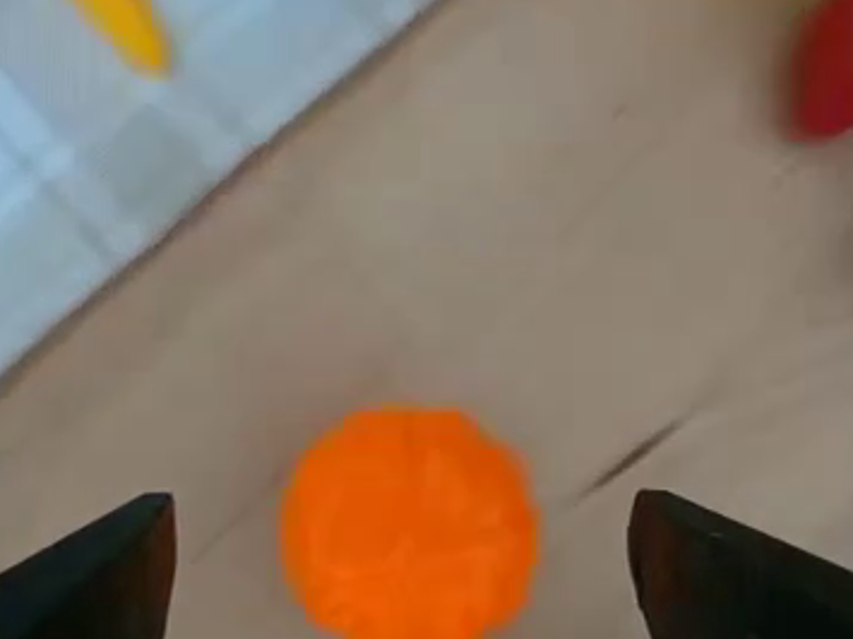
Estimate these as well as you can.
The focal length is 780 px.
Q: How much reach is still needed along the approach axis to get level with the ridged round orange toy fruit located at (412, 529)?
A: 0.023 m
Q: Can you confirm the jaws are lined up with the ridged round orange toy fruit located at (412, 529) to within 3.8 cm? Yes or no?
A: yes
